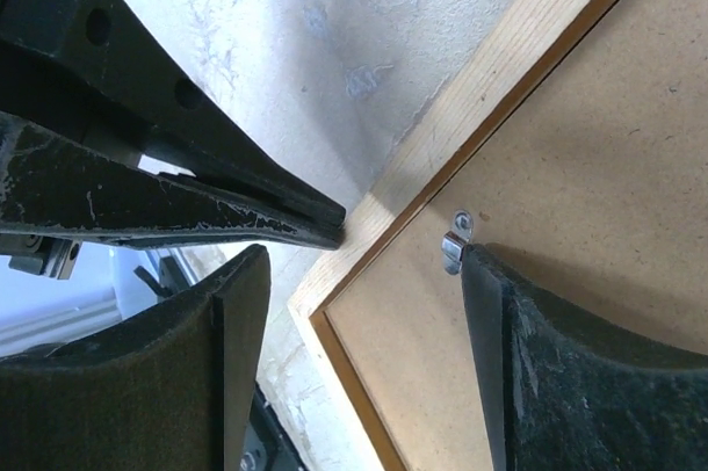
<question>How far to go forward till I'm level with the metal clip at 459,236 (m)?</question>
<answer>0.008m</answer>
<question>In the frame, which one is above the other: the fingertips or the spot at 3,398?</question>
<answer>the fingertips</answer>
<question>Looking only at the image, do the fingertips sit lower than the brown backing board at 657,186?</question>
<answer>yes</answer>
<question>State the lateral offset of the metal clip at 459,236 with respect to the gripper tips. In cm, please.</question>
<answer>2.9cm right</answer>
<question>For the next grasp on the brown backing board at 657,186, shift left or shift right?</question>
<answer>right</answer>
